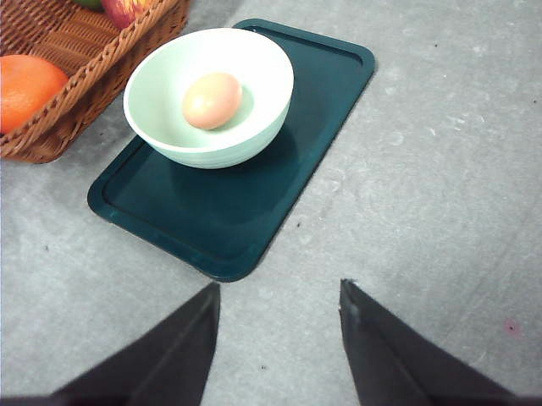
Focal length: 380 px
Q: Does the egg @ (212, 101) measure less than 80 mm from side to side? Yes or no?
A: yes
